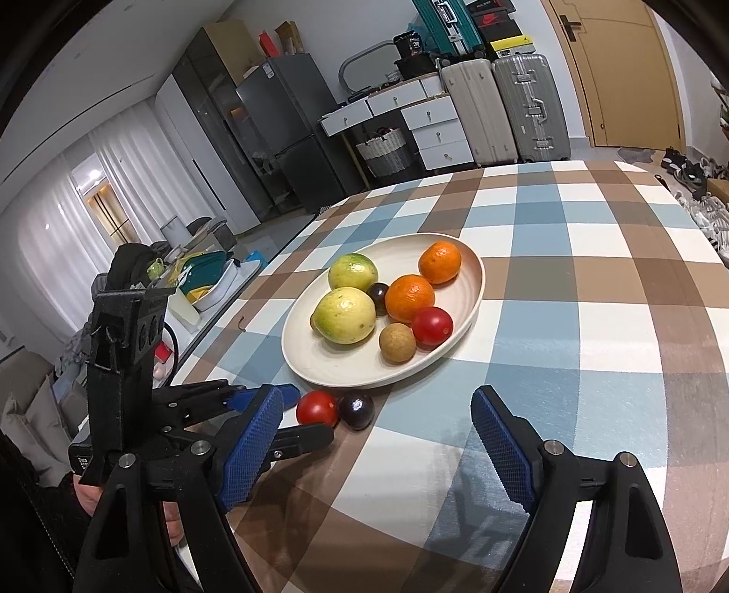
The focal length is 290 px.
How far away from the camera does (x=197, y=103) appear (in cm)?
269.4

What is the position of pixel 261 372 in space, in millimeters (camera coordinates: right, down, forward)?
(-122, 88, 316)

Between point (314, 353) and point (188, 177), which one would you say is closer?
point (314, 353)

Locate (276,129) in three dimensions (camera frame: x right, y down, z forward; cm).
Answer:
(-89.6, -168.9, 244.2)

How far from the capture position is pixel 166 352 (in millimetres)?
767

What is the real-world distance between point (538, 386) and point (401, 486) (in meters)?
0.115

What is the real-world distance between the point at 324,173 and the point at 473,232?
2.571m

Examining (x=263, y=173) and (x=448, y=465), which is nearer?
(x=448, y=465)

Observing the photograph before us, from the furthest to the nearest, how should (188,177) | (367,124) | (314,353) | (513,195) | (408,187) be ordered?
(188,177) > (367,124) > (408,187) > (513,195) > (314,353)

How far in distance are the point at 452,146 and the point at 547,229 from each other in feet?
6.688

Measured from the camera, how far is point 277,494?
0.598ft

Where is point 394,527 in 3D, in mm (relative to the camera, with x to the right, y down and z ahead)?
(17, 141, 134)

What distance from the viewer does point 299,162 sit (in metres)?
2.642

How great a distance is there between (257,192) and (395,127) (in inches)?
85.23

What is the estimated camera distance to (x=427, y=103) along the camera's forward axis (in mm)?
1774

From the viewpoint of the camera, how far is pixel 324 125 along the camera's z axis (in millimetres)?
2299

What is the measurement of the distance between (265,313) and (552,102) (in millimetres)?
2084

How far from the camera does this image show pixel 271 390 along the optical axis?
106 mm

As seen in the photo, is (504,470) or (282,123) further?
(282,123)

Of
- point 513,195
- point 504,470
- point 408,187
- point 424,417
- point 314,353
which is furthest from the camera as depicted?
point 408,187

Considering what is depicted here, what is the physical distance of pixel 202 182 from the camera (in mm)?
3402

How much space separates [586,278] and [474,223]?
186 mm

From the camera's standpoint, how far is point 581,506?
92 millimetres
